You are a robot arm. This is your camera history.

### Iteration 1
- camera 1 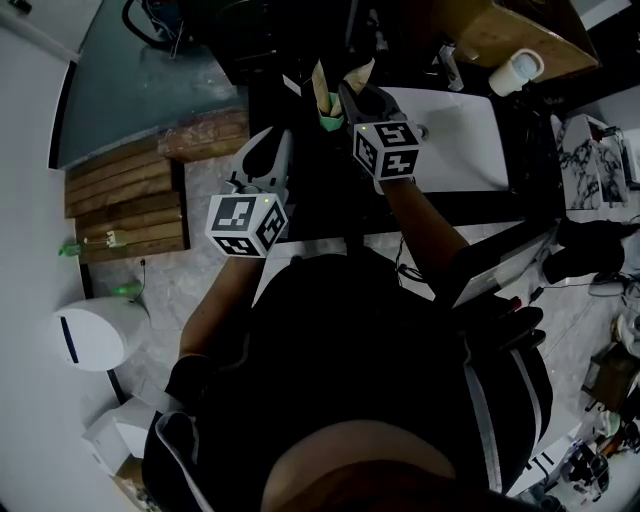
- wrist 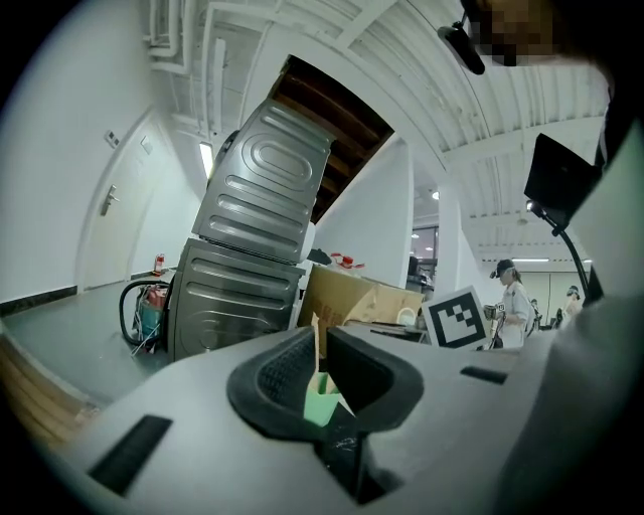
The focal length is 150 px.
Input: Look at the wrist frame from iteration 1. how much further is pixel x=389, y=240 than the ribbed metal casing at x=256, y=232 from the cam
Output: The depth of pixel x=389, y=240 exceeds that of the ribbed metal casing at x=256, y=232 by 0.66 meters.

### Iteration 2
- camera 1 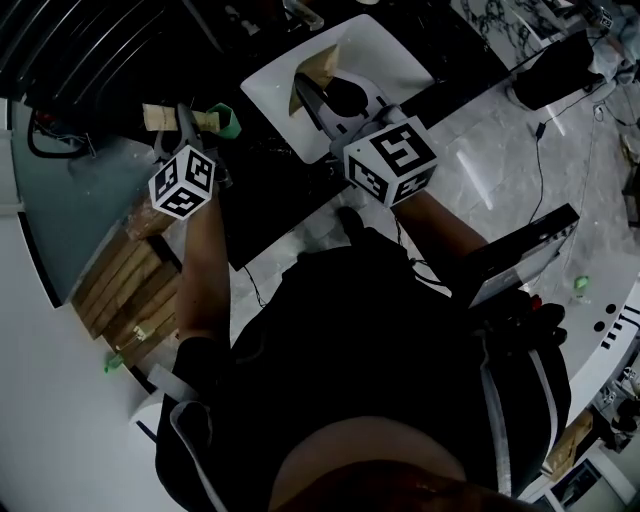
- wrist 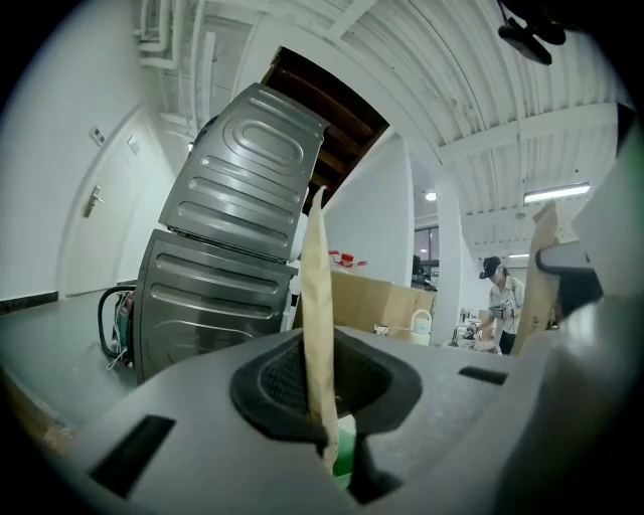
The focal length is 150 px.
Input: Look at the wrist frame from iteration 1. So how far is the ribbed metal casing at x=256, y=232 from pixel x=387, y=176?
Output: Measured in 3D, the distance from the ribbed metal casing at x=256, y=232 to pixel x=387, y=176 is 1.51 meters.
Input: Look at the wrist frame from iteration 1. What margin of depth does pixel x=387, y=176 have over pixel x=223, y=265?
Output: The depth of pixel x=387, y=176 exceeds that of pixel x=223, y=265 by 0.92 meters.
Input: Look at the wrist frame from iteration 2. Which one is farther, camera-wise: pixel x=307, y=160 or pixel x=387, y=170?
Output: Comparing how far pixel x=307, y=160 and pixel x=387, y=170 are from the camera, the farther is pixel x=387, y=170.
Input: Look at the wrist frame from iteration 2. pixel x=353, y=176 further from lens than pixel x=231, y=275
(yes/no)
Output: yes
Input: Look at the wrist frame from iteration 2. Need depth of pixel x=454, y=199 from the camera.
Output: Looking through the camera, pixel x=454, y=199 is about 1.44 meters away.
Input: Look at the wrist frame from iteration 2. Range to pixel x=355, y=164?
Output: Looking through the camera, pixel x=355, y=164 is about 1.57 meters away.
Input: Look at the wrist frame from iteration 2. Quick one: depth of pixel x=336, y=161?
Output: The distance from the camera to pixel x=336, y=161 is 1.59 meters.
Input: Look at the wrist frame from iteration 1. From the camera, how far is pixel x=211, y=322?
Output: Relative to the camera, pixel x=211, y=322 sits at a depth of 0.50 meters.
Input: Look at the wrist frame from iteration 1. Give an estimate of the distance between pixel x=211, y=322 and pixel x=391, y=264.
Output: Going straight from pixel x=211, y=322 to pixel x=391, y=264 covers 1.23 meters.
